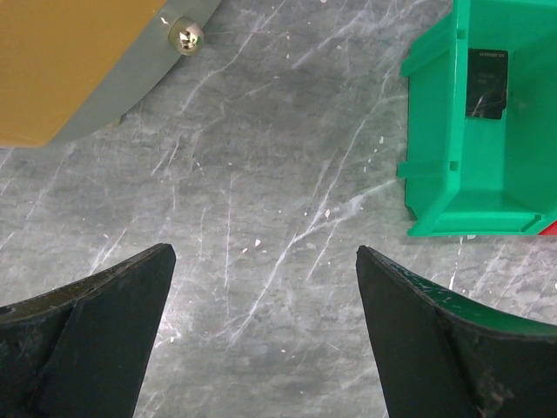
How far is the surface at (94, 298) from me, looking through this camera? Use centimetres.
8.4 centimetres.
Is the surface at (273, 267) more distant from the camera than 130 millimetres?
Yes.
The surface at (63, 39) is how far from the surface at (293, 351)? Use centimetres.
28.1 centimetres.
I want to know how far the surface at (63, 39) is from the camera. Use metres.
0.140 metres.
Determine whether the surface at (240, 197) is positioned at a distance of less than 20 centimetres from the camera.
No.
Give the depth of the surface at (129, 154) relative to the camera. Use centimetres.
28.1 centimetres.
